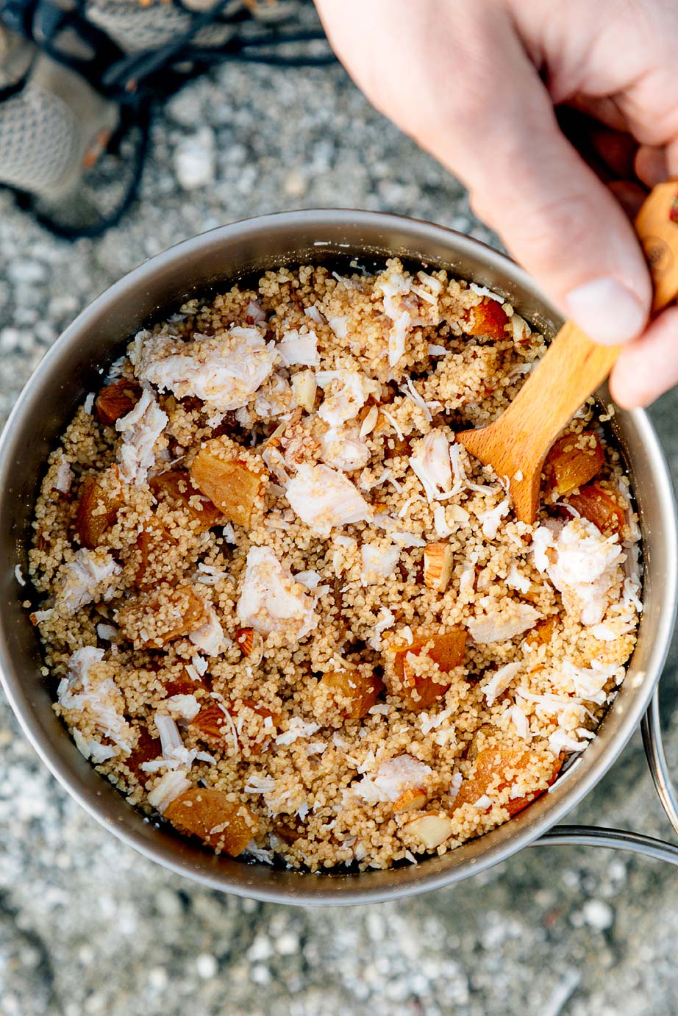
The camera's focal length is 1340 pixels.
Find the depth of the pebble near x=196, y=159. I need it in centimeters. Its depth is about 37.0 centimeters.
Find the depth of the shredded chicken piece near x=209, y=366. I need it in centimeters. Its depth is about 29.6 centimeters.
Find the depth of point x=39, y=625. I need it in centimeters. Its depth is about 30.1 centimeters.
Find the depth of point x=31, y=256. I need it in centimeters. Its depth is about 36.9 centimeters.
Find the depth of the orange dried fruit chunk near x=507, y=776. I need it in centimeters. Its depth is about 29.7 centimeters.
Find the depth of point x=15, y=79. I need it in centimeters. Its depth is about 35.3 centimeters.
